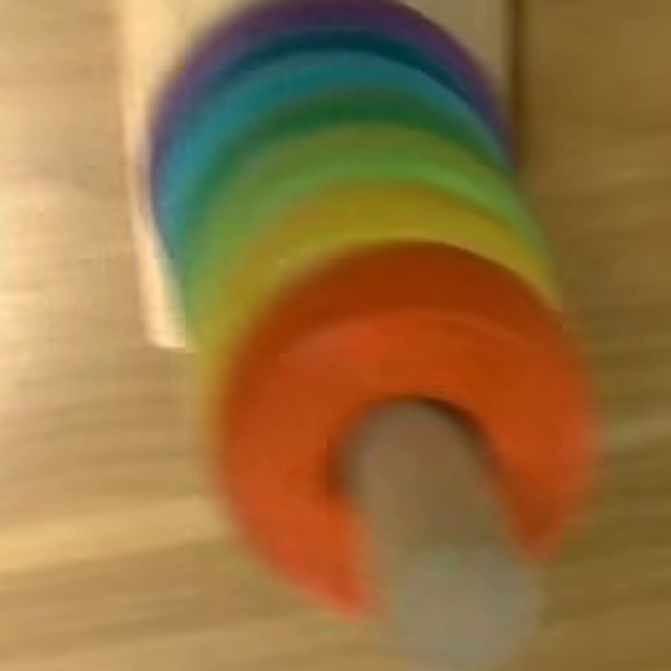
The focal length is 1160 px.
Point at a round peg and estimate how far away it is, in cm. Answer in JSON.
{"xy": [448, 581], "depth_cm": 10.0}
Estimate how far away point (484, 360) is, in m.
0.136
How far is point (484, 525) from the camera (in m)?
0.110
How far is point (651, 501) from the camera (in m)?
0.313
